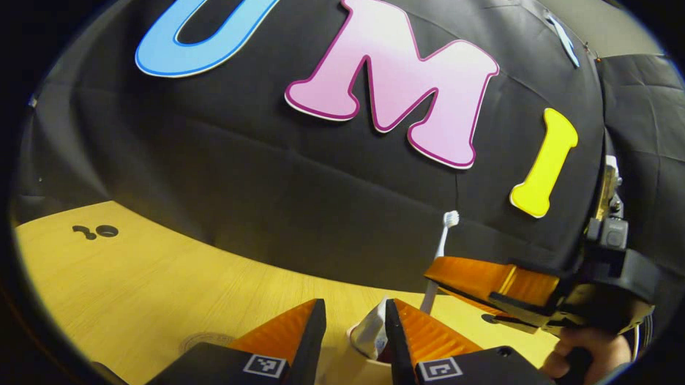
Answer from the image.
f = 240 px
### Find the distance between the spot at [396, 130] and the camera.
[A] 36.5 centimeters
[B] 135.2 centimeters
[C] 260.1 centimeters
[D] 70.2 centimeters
A

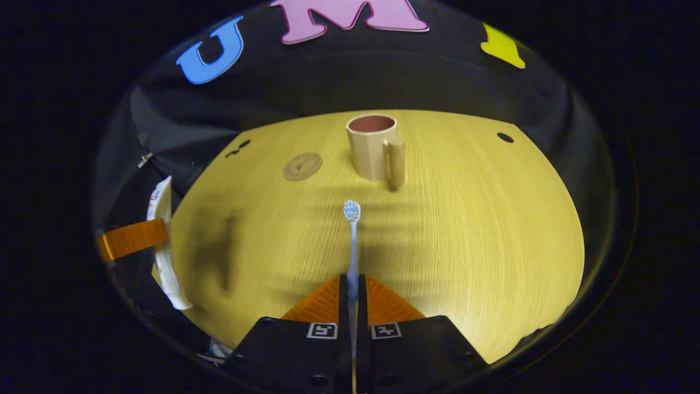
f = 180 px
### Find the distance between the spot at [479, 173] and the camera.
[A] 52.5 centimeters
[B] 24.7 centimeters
B

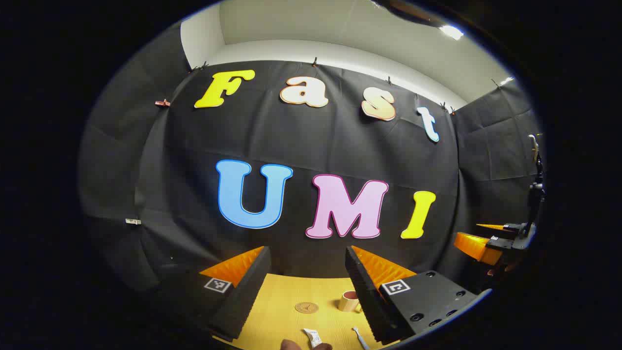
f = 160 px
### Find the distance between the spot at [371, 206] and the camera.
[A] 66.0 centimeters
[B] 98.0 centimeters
A

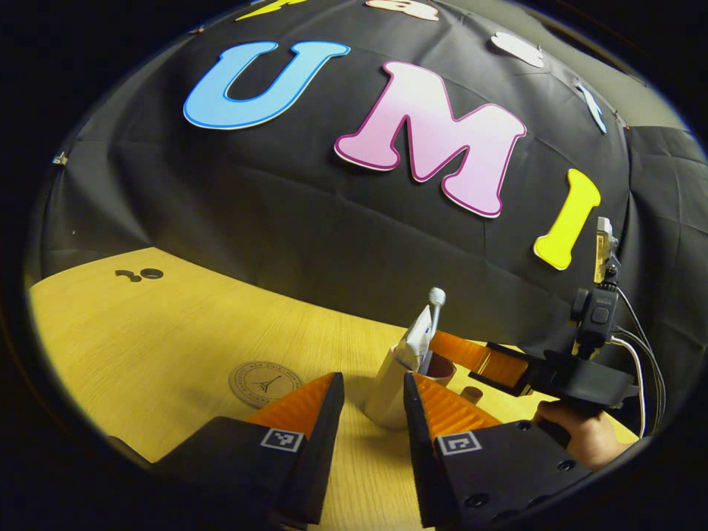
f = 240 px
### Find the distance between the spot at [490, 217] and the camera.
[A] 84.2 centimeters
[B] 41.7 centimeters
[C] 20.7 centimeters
B

